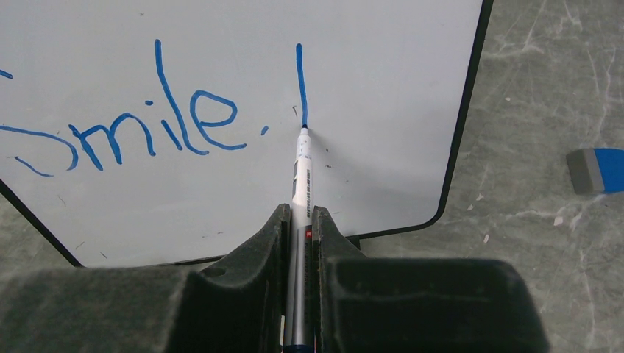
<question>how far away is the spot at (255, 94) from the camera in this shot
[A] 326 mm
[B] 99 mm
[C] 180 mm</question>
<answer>[C] 180 mm</answer>
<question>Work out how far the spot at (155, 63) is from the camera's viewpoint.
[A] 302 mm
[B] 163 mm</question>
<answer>[B] 163 mm</answer>
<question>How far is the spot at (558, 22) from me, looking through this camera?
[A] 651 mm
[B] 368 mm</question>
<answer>[B] 368 mm</answer>
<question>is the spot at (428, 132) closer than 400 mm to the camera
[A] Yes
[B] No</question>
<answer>[A] Yes</answer>
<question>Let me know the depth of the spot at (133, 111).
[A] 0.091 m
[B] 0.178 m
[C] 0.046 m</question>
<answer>[B] 0.178 m</answer>
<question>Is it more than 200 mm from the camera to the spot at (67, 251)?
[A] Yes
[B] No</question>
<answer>[A] Yes</answer>
